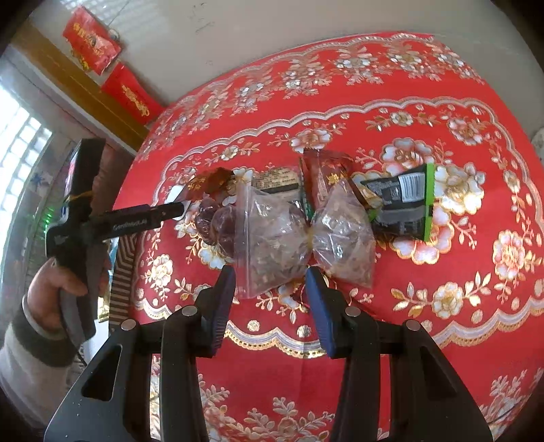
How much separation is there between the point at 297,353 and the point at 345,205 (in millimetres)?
125

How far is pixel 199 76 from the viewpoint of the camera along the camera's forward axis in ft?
1.567

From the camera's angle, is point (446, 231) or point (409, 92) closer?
point (446, 231)

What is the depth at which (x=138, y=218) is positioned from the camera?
168 millimetres

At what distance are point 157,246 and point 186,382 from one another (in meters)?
0.275

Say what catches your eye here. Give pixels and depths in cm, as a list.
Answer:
- black-and-green packet (404, 203): 12.7 cm
- dark red packet (326, 173): 16.7 cm

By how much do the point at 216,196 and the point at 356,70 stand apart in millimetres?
300

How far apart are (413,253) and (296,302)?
10.6 centimetres

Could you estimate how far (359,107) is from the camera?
220 mm

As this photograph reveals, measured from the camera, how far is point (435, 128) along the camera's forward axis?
0.163m

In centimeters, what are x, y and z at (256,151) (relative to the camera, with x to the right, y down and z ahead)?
(-1.7, -9.2, 26.3)

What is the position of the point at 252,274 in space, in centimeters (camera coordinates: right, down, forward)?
(-1.4, 4.3, 17.0)

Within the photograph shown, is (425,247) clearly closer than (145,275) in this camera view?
Yes

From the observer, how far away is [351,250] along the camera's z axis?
137 mm

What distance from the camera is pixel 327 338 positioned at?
70 millimetres

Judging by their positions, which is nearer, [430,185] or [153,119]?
[430,185]

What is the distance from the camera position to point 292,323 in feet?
0.530

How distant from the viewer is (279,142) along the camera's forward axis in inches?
9.92
